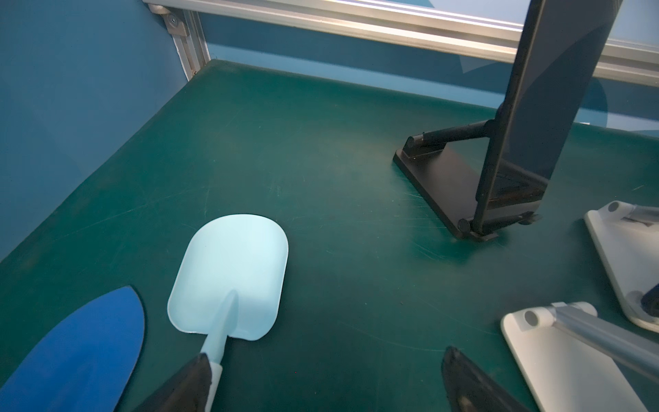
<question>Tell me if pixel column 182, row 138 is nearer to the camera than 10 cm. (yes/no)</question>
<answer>no</answer>
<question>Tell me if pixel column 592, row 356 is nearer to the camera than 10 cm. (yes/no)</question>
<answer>no</answer>
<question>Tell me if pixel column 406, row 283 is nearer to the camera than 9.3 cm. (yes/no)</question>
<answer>no</answer>
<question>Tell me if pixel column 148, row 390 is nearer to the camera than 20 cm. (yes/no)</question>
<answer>yes</answer>
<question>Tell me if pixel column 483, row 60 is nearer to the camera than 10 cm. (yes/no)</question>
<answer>no</answer>
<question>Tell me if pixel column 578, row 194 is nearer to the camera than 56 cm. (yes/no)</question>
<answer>yes</answer>
